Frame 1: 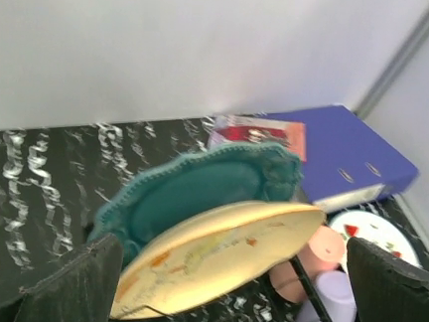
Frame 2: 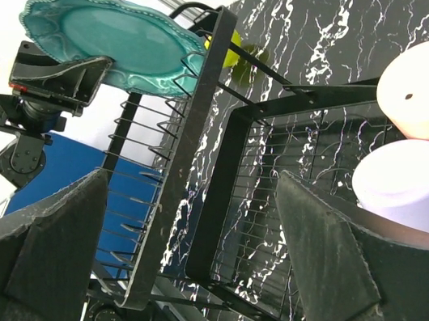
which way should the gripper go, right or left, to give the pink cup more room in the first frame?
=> Left
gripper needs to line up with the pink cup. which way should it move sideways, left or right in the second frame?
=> Right
